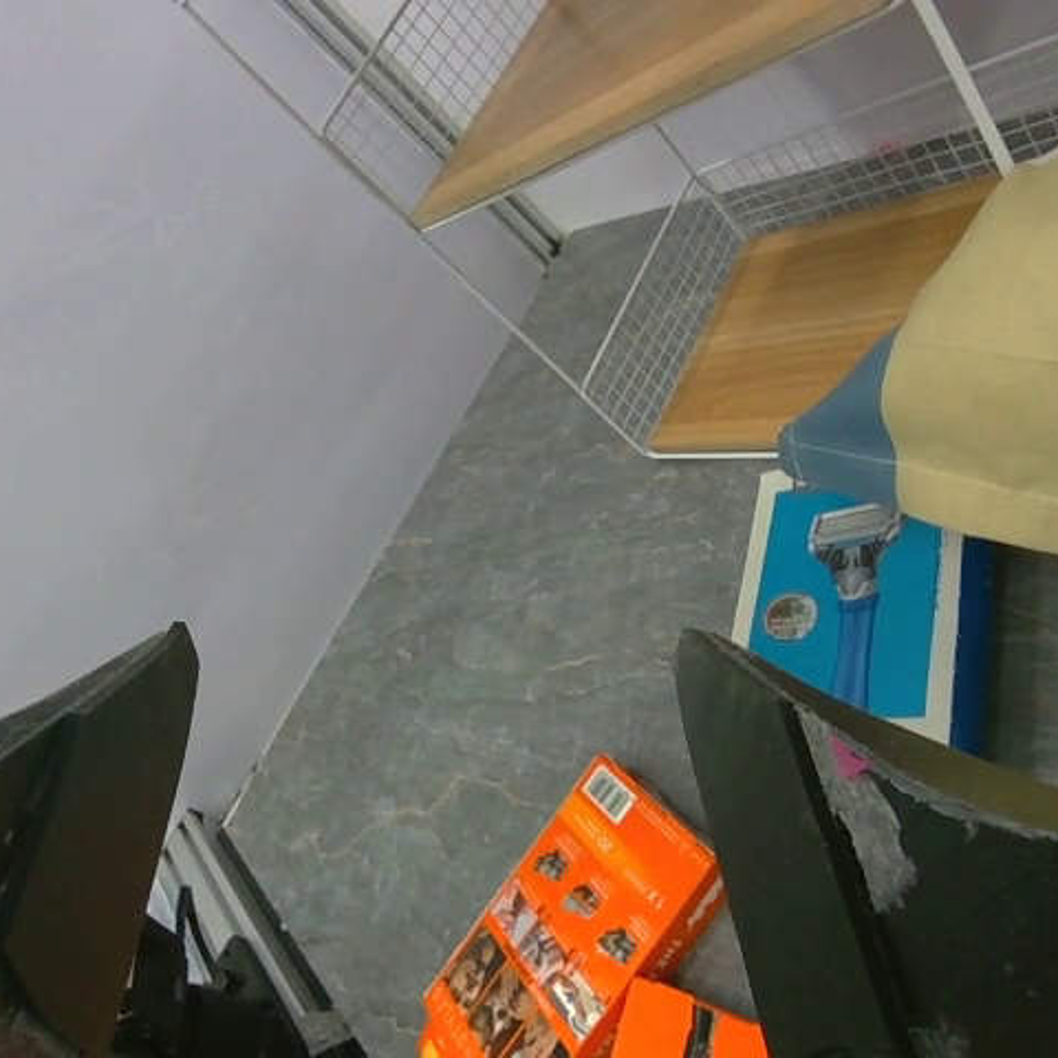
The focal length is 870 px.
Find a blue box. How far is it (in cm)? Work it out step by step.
Location: (869, 600)
Opposite edges: (745, 568), (989, 651)
Span in the image = √((989 - 745)² + (651 - 568)²) = 258 px
Physical span ≈ 12.3 cm
Distance = focal length · physical span / span in the image = 870 · 12.3 / 258 = 41.5 cm
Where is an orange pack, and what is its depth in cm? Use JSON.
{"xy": [613, 891], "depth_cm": 43.0}
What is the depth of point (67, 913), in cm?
9.9
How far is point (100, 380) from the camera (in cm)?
77.7
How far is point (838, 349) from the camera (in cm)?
52.6
